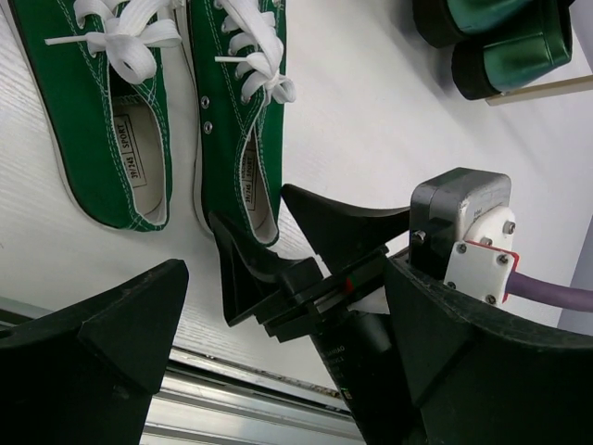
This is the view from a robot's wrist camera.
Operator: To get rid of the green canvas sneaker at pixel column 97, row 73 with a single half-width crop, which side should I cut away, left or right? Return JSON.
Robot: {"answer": "left"}
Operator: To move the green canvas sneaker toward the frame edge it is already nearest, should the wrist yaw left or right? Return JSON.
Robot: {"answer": "right"}
